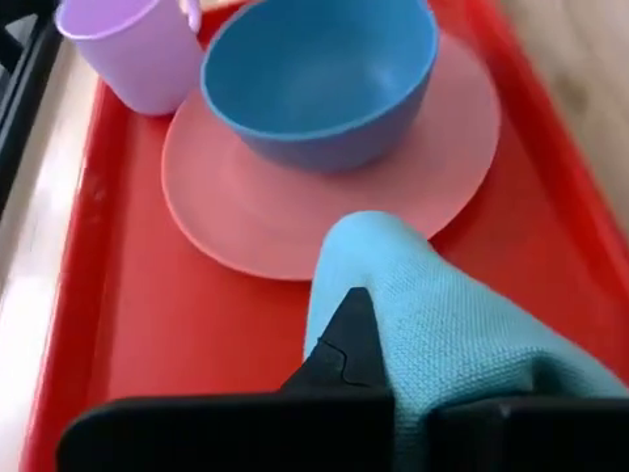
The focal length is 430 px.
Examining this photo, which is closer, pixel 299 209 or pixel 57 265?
pixel 299 209

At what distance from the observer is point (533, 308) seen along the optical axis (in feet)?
0.76

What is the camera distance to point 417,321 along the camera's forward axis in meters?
0.08

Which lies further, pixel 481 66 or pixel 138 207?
pixel 138 207

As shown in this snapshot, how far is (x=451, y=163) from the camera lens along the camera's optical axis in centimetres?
27.1

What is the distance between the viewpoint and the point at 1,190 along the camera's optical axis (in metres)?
0.38

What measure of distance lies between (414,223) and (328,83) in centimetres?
13.9

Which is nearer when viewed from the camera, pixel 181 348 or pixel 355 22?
pixel 181 348

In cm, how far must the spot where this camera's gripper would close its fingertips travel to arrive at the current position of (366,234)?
2.3

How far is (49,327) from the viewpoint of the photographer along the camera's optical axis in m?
0.28

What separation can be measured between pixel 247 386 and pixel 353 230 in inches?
6.34

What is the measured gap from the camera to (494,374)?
0.203ft

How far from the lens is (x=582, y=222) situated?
23.7 cm

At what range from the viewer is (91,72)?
1.456ft

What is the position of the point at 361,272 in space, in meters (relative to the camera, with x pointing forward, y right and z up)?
(0.106, 0.012, -0.009)

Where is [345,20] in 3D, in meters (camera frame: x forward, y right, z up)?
(0.303, 0.023, 0.155)

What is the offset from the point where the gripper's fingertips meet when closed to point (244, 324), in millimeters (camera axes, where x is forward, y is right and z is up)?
(161, -62, -35)

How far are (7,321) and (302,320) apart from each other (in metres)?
0.22

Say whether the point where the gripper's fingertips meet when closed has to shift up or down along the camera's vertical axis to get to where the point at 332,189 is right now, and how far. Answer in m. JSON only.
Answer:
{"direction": "up", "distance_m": 0.052}

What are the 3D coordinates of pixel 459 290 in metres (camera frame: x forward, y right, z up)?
(0.084, 0.029, -0.011)

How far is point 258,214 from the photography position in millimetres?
298

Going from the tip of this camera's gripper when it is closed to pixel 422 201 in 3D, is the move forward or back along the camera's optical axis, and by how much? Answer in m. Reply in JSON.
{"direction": "forward", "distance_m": 0.156}

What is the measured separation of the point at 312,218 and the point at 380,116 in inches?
3.44

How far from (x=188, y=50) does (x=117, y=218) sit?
0.477 ft

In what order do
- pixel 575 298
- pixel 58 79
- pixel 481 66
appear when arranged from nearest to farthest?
pixel 575 298, pixel 481 66, pixel 58 79

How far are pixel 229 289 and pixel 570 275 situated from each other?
209mm

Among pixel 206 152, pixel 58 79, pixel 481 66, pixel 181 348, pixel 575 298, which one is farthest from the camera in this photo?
pixel 58 79
